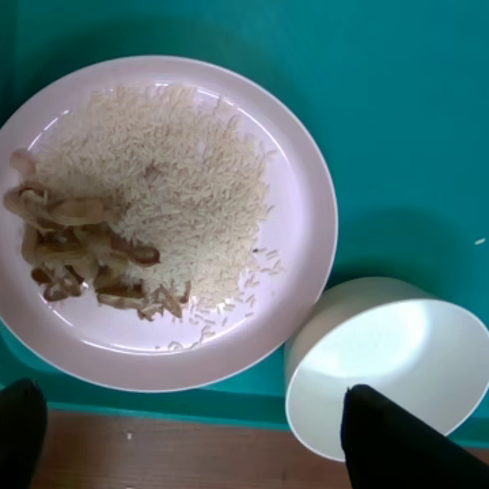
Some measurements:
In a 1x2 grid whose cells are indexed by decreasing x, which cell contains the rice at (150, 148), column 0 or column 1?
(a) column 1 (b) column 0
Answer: (a) column 1
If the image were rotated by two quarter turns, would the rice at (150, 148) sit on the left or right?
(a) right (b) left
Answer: (a) right
